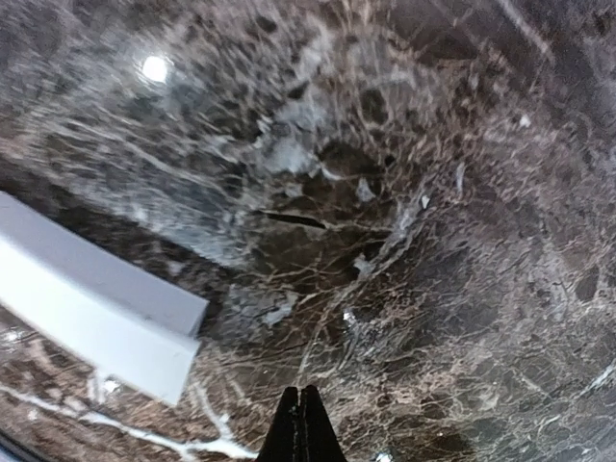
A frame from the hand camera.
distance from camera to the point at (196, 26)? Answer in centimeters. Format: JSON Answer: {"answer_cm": 8.1}
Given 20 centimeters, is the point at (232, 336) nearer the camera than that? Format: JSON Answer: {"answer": true}
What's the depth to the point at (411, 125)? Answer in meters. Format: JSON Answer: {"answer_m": 0.089}
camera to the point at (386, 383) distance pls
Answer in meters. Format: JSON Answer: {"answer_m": 0.115}
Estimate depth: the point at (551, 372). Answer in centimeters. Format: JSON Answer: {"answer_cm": 11.5}
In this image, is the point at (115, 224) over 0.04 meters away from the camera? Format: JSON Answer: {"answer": true}
